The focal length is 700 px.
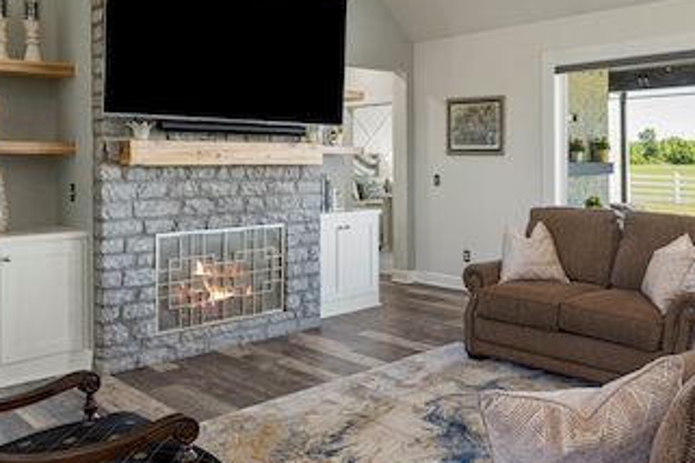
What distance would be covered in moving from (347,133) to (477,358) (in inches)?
215

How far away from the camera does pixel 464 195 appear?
687 centimetres

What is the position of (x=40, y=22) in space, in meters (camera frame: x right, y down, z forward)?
(-2.06, -1.43, 4.85)

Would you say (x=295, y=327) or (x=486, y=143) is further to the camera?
(x=486, y=143)

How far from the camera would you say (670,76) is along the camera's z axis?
5.73 m

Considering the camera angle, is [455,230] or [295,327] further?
[455,230]

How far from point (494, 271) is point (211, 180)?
205 cm

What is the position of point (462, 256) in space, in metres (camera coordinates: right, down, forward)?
(1.16, 0.24, 6.92)

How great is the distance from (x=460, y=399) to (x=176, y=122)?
2512mm

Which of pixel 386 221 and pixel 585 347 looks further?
pixel 386 221

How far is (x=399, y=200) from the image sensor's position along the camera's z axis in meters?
7.49

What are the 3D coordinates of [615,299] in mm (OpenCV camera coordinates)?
(1552, 391, 3914)

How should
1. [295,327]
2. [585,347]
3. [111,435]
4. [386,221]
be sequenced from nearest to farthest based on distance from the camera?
[111,435] < [585,347] < [295,327] < [386,221]

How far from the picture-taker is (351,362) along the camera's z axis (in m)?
4.59

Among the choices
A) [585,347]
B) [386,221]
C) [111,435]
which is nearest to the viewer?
[111,435]

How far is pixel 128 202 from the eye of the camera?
4.57 metres

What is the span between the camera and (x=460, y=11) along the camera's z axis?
6.43 metres

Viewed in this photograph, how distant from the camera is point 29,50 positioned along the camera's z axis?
456cm

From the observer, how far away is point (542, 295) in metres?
4.12

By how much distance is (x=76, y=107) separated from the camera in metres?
4.63

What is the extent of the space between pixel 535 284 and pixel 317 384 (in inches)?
57.8

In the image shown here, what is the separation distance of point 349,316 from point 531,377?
205 centimetres

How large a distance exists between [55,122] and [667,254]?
13.4 feet
